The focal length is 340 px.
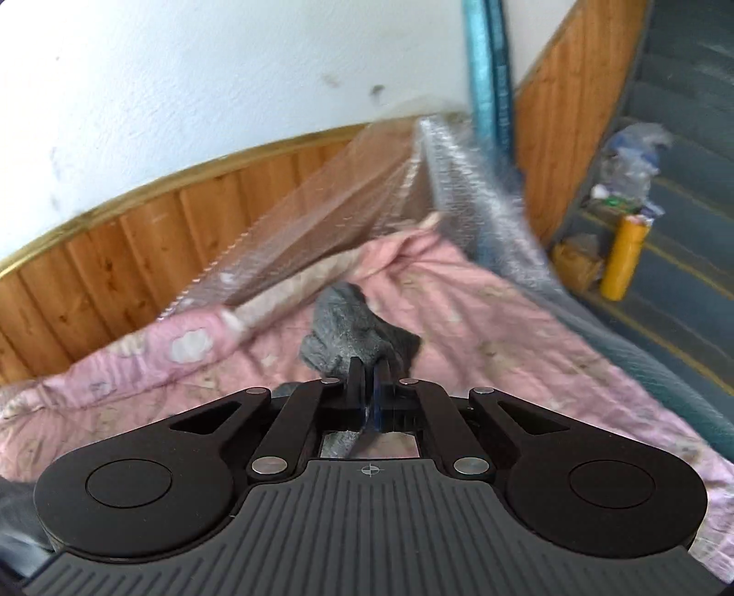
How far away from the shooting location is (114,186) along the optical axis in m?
0.354

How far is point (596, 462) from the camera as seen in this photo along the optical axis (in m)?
0.050

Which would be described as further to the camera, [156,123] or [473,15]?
[473,15]

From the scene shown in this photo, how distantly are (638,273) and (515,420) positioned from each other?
1292mm

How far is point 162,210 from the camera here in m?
0.415

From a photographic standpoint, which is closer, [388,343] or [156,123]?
[388,343]

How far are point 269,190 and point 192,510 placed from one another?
51.4 cm

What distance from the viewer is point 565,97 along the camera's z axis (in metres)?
0.834

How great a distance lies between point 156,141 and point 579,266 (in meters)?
1.224

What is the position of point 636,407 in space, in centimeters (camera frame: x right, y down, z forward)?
(29.8, 13.7, 28.7)

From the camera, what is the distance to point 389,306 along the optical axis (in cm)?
46.0

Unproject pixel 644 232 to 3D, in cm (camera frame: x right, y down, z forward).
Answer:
(90.4, -18.5, 86.8)

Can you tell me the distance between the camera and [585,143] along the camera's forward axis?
40.00 inches

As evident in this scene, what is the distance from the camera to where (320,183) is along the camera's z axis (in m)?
0.521

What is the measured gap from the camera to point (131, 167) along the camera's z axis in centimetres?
36.0

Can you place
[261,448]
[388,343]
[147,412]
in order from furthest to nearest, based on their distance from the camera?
1. [147,412]
2. [388,343]
3. [261,448]

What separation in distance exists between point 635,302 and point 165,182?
1.392 metres

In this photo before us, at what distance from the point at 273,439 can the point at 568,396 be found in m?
0.357

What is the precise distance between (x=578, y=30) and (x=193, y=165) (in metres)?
1.195

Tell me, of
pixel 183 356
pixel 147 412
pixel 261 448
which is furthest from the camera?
pixel 183 356

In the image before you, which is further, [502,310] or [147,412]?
[502,310]

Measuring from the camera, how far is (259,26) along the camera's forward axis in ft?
1.180

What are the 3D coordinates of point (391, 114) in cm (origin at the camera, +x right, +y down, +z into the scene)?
(2.7, -29.9, 53.5)
